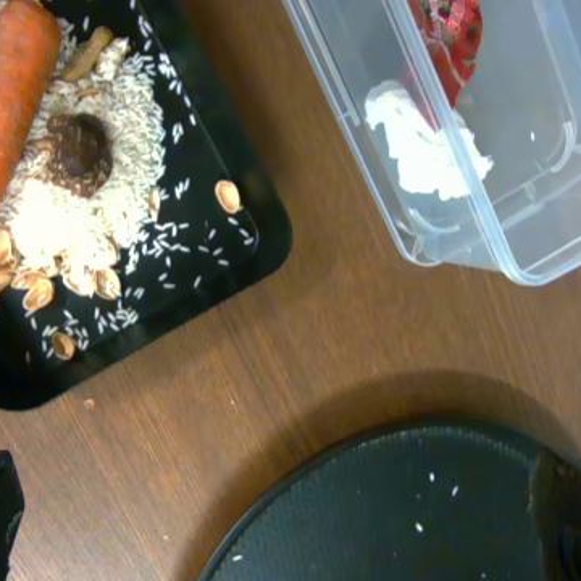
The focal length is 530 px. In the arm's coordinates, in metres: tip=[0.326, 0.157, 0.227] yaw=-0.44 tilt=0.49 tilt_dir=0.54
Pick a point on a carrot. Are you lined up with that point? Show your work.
Carrot: pixel (28, 37)
Spot straight below the gripper: (172, 329)
Gap right in the image ≈ -0.072 m
Gap up in the image ≈ 0.151 m
Image right, in the arm's axes = (cos(yaw), sin(yaw)) = (cos(-0.44), sin(-0.44)) = (0.905, -0.426)
Image up, in the arm's axes = (-sin(yaw), cos(yaw)) = (0.426, 0.905)
Move = gap right · image right + gap up · image up = -0.072 · (0.905, -0.426) + 0.151 · (0.426, 0.905) = (-0.001, 0.167) m
Goal = tip + move = (0.326, 0.157) + (-0.001, 0.167) = (0.325, 0.324) m
Distance to move = √((-0.001)² + 0.167²) = 0.167 m
Lined up (within 0.02 m)? 0.167 ≥ 0.02, so no
